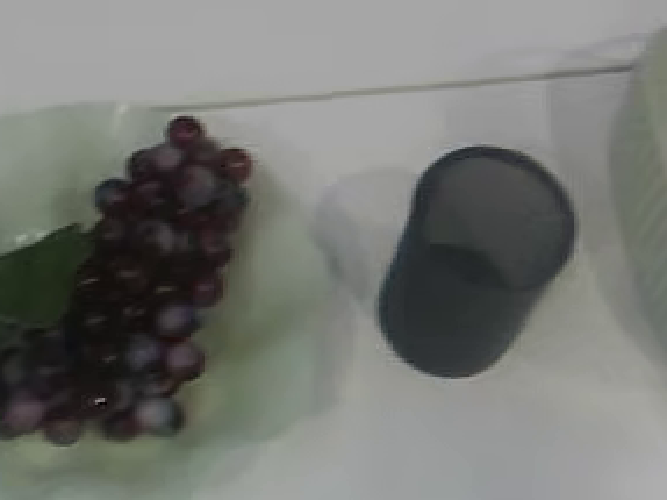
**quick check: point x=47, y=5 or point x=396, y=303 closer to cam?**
point x=396, y=303

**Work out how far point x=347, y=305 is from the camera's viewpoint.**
roughly 0.633 m

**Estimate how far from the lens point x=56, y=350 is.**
roughly 0.539 m

